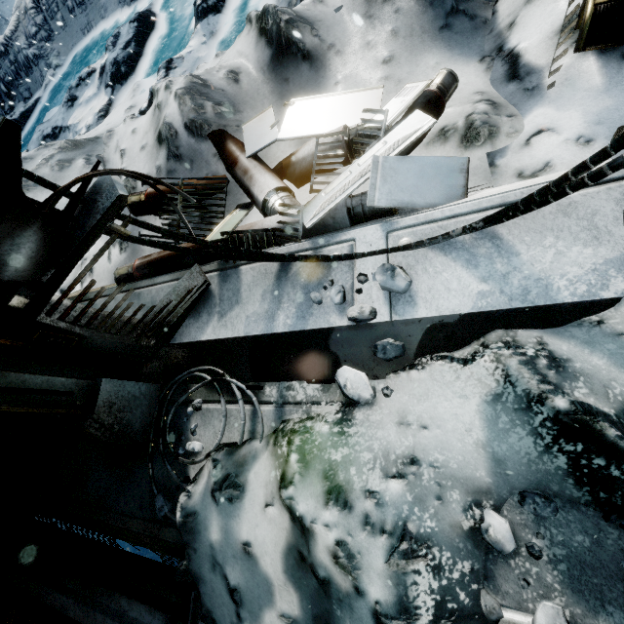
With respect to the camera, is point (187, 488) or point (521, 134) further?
point (521, 134)

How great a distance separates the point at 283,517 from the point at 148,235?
2760mm

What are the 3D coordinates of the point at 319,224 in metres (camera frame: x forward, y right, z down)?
(2.04, 0.05, -0.57)

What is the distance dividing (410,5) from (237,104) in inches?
71.1

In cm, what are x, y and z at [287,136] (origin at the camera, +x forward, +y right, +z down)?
(246, -20, -139)

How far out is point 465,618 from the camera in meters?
1.11

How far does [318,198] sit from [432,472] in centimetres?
165

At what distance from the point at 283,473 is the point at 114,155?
425 cm

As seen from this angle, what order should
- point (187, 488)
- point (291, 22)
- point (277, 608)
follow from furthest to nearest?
point (291, 22) > point (187, 488) > point (277, 608)

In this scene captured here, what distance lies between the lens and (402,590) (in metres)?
1.09

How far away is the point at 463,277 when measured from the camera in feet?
4.99

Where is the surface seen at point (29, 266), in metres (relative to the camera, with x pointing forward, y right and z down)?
(1.49, -1.34, -0.22)

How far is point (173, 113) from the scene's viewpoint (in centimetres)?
324

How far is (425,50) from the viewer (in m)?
2.61

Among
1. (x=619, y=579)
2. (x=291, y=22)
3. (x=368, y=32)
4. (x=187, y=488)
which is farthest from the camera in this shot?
(x=291, y=22)

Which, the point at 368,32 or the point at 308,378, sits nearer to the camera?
the point at 308,378

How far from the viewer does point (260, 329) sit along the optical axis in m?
1.99

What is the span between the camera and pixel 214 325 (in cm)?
218

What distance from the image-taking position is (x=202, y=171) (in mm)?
3129

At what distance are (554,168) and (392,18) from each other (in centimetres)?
227

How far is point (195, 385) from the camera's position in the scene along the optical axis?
209cm

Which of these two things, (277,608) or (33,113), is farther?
(33,113)

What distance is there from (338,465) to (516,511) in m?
0.68
